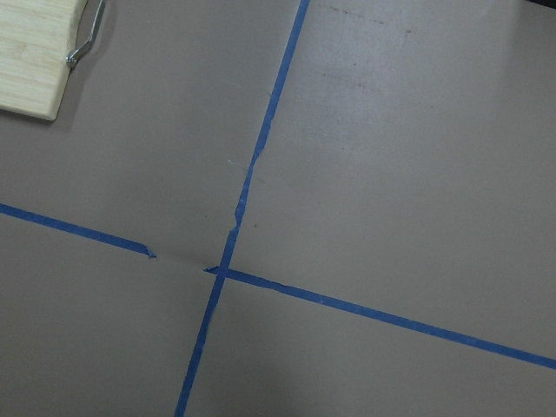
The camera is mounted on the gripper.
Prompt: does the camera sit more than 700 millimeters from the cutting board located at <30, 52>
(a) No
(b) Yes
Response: a

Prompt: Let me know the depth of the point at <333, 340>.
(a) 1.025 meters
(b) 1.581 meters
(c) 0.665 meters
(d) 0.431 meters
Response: d

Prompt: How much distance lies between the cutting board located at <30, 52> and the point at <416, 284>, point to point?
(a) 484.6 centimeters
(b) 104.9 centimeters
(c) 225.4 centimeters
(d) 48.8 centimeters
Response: d

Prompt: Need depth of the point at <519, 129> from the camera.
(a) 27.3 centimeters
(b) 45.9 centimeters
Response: b

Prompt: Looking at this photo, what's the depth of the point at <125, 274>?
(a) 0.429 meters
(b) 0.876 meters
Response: a

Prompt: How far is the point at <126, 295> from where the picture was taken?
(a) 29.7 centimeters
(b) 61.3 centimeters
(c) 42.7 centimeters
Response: c

